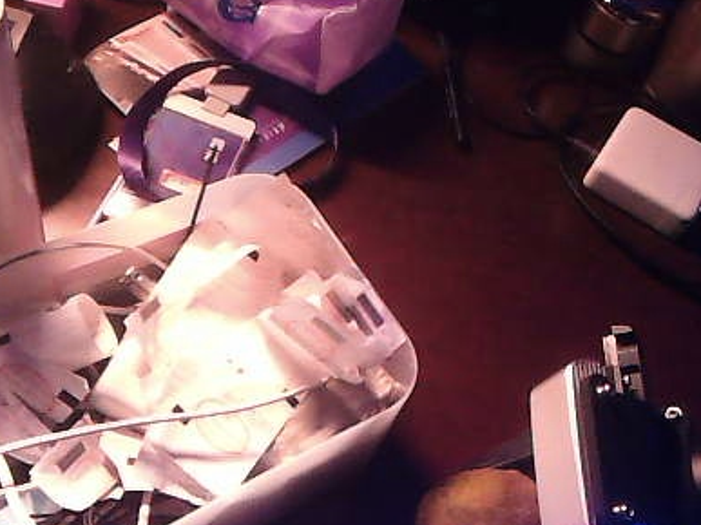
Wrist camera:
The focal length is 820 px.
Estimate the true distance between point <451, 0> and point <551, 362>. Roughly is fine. about 32 cm
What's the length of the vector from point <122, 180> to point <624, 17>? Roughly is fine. about 39 cm
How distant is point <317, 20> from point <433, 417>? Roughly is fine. about 25 cm
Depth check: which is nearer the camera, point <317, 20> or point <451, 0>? point <317, 20>
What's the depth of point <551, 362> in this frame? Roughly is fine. about 51 cm
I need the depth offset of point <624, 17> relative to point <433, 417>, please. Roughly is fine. about 15 cm
